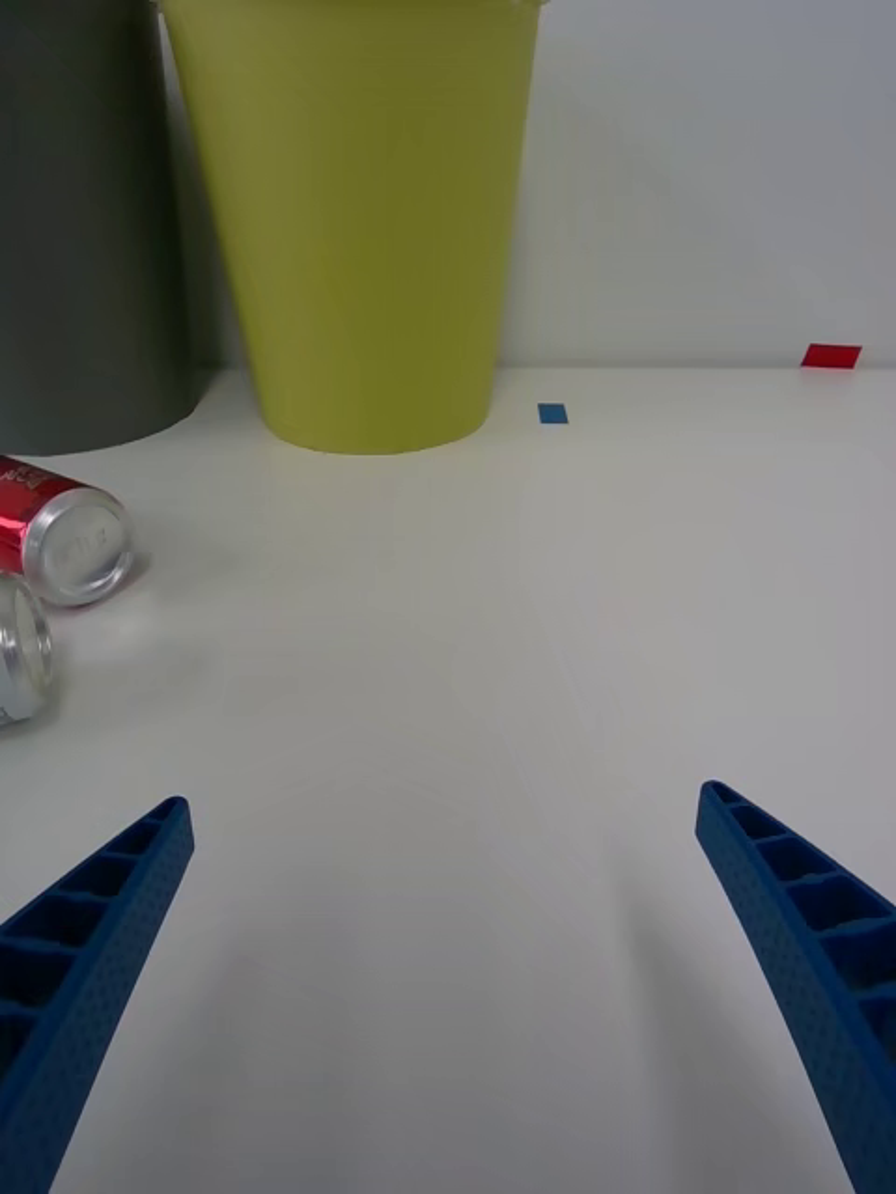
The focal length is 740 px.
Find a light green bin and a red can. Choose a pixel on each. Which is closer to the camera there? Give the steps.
Light green bin: pixel (363, 200), depth ~ 36.2 cm
Red can: pixel (64, 541), depth ~ 29.8 cm
Compare the depths: 29.8 < 36.2
Closer to the camera: red can
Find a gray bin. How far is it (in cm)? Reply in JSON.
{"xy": [92, 271], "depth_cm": 40.2}
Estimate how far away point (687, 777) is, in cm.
24.4
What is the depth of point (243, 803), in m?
0.234
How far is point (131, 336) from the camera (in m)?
0.439
